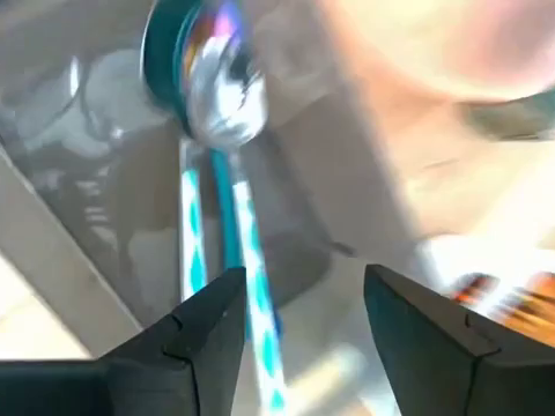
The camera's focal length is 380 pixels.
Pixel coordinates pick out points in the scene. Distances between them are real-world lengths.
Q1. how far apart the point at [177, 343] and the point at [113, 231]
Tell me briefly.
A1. Around 145 millimeters.

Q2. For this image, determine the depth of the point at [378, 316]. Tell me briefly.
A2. 95 millimeters from the camera.

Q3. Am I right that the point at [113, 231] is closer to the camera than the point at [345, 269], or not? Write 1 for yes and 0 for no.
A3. 1

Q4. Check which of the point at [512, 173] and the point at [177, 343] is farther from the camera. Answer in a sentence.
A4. The point at [512, 173], it's more distant.

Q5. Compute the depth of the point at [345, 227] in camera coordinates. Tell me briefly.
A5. About 236 millimeters from the camera.

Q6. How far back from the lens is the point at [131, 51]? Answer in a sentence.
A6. It's about 175 millimeters away.

